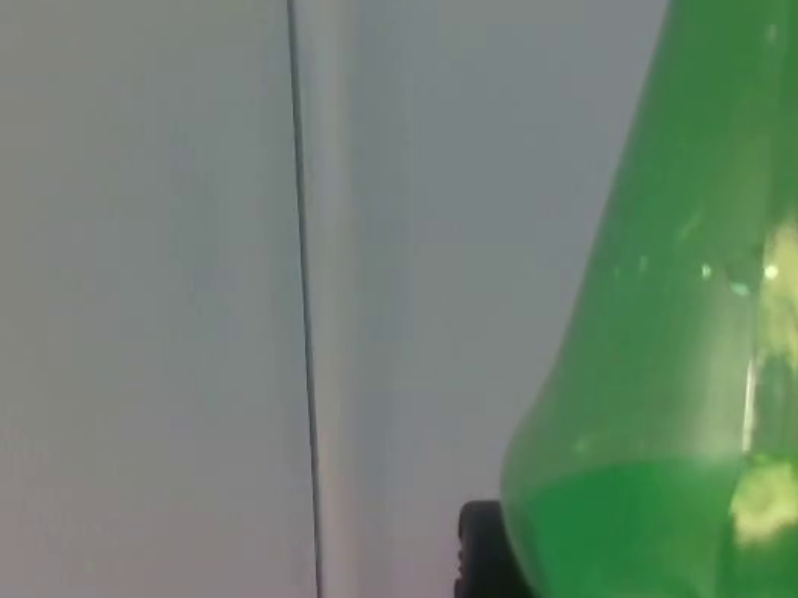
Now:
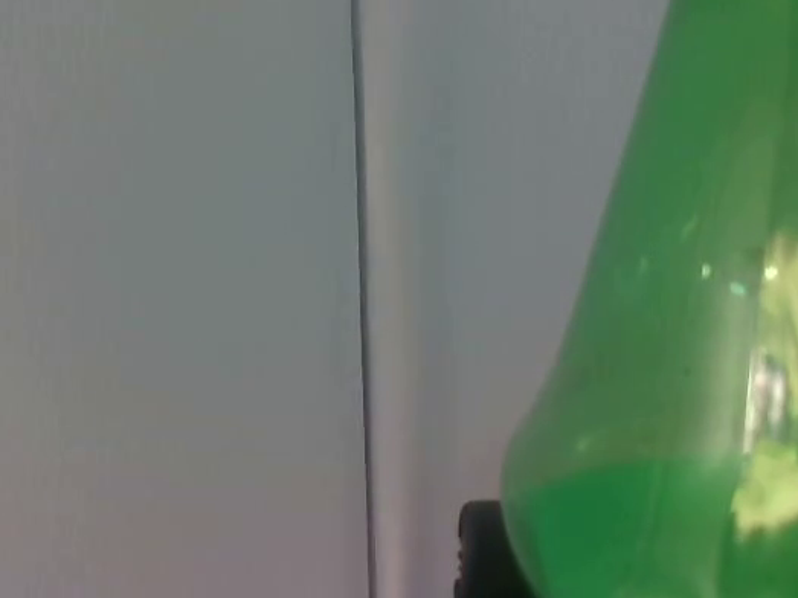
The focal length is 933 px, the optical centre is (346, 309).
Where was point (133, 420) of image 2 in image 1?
out of view
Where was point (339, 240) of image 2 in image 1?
[299, 532]
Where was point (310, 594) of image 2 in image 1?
out of view
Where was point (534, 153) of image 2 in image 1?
[442, 454]
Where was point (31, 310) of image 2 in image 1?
out of view
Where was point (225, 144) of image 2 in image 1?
[219, 485]
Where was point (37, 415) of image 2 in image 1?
out of view
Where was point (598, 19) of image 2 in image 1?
[483, 363]
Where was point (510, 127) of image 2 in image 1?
[422, 441]
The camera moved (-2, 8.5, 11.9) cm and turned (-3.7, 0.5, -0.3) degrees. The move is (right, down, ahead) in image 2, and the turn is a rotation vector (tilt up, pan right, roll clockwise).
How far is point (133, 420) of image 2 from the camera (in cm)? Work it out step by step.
Match in image 1: out of view, so can't triangulate
Depth by eye ≈ 25.0 cm
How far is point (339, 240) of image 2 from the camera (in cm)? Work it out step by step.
Match in image 1: (299, 532)
Lens distortion: small
With the camera's turn undone = (299, 532) rotated by (3.7, -0.5, 0.3) degrees = (291, 469)
Parallax in y = 469 − 240 = 229 px
Pixels from centre = 469 − 309 = 160 px
Depth = (focal length × move down − pixels from centre × move ahead) / parallax = (933 × 8.5 − 160 × 11.9) / 229 = (7930.5 − 1904) / 229 = 6026.5 / 229 = 26.3 cm
